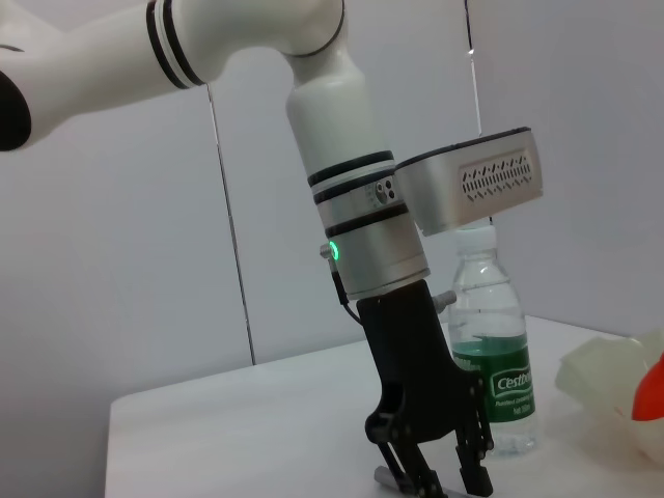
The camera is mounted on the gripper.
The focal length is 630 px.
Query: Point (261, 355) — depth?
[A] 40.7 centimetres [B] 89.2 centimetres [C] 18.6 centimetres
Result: [B] 89.2 centimetres
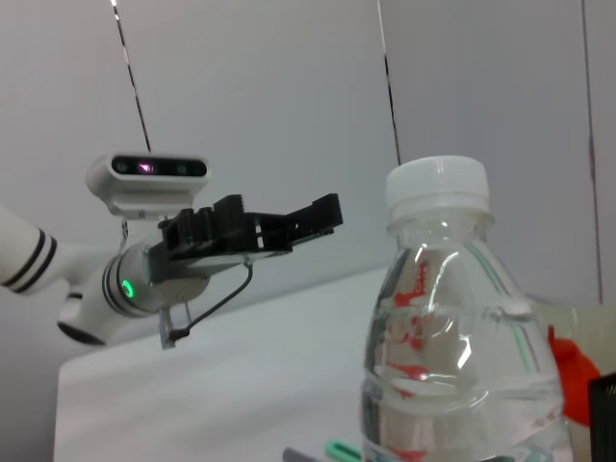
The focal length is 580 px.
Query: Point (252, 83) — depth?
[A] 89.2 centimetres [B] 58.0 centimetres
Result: [A] 89.2 centimetres
